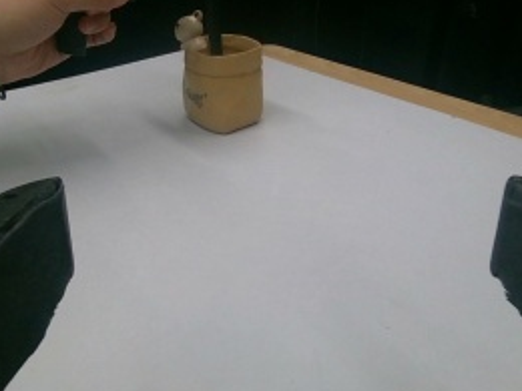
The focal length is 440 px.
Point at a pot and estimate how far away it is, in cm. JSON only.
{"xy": [221, 81], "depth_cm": 39.6}
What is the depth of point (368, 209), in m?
0.312
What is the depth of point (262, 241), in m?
0.285
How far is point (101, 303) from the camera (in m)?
0.242
